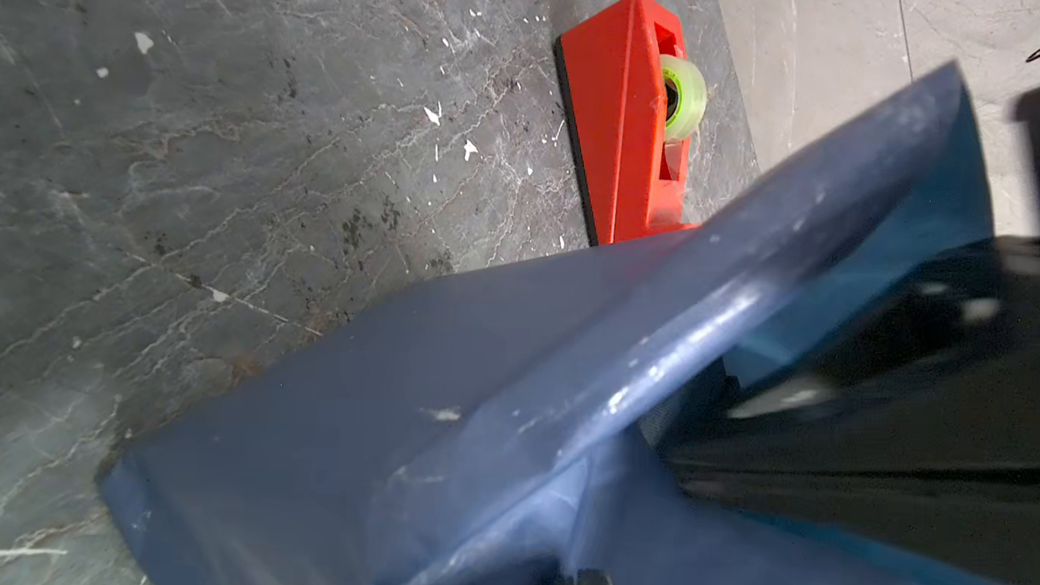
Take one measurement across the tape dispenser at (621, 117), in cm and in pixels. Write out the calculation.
Real size: about 8.9 cm
Opposite edges: (568, 128), (706, 102)
Size in pixels = sqrt((706 - 568)^2 + (128 - 102)^2) = 140 px
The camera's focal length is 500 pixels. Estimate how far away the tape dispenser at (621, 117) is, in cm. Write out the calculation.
Distance = focal length * real size / size in pixels = 500 * 8.9 / 140 = 31.8 cm
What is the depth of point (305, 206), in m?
0.195
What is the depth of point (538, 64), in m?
0.321
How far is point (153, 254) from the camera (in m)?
0.157
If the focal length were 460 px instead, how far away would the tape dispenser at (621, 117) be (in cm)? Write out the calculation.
Distance = focal length * real size / size in pixels = 460 * 8.9 / 140 = 29.2 cm
